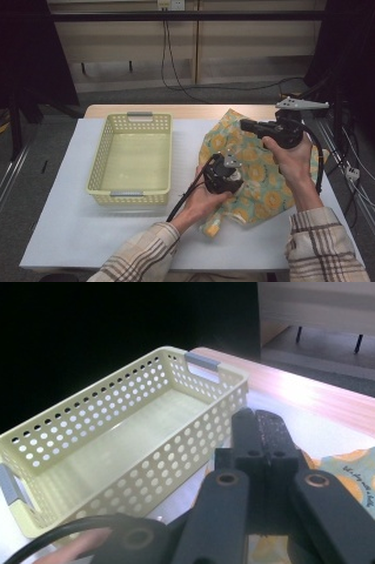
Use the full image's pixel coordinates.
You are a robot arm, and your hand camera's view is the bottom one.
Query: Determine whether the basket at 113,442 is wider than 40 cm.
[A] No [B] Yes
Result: [A]
